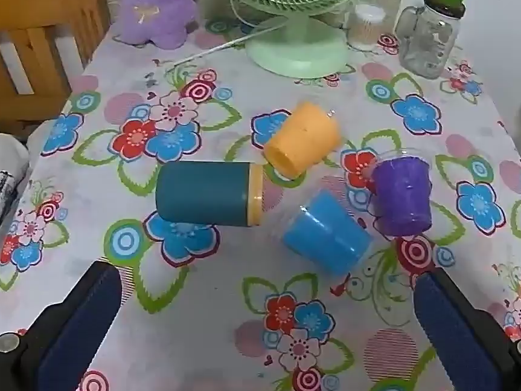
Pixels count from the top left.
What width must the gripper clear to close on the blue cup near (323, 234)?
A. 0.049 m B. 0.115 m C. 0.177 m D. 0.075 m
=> D. 0.075 m
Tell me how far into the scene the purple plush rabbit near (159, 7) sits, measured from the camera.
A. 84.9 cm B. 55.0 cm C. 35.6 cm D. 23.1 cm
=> B. 55.0 cm
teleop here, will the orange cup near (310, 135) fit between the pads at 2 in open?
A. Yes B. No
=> B. No
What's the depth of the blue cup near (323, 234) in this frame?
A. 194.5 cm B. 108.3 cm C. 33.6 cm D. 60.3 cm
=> C. 33.6 cm
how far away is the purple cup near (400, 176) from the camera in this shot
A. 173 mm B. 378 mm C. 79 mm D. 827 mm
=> B. 378 mm
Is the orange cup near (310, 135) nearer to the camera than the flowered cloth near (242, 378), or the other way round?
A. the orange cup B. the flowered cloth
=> B. the flowered cloth
